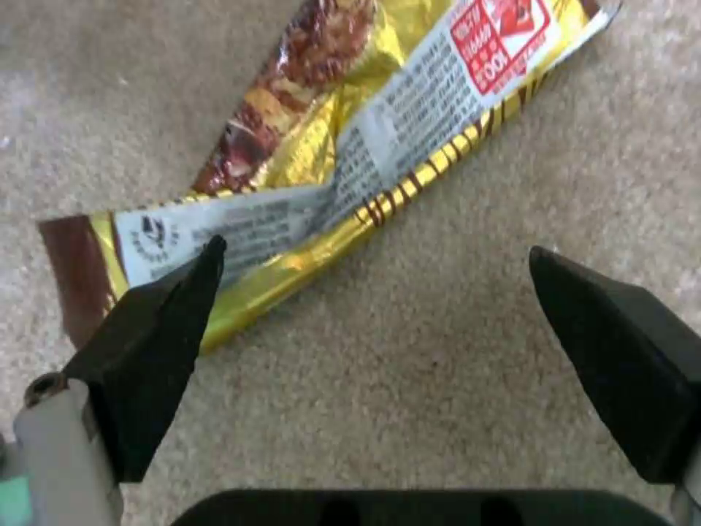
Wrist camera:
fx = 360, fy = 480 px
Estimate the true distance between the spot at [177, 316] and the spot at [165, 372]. approx. 1.1 centimetres
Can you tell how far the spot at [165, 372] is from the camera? approx. 8.5 centimetres
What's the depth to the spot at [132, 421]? approx. 7.4 centimetres
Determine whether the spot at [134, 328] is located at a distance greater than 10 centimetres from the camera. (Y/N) N
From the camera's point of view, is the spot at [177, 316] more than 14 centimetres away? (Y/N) N
